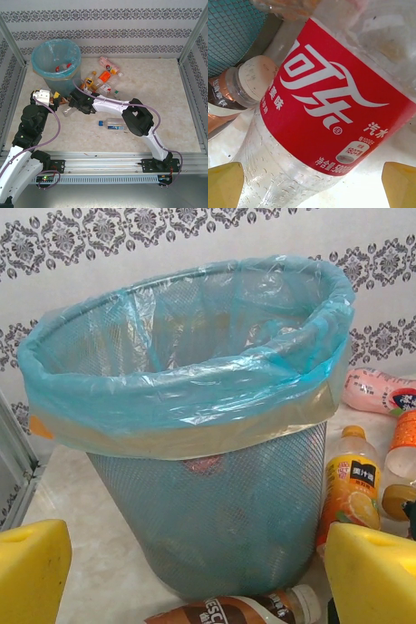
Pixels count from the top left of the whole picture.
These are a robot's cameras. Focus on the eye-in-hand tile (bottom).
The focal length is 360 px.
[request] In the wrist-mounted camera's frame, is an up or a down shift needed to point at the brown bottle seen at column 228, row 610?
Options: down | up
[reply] down
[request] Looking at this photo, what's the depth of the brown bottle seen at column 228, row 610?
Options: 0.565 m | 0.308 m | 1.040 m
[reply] 0.308 m
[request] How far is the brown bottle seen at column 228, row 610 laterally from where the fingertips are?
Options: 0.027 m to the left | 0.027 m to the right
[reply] 0.027 m to the right
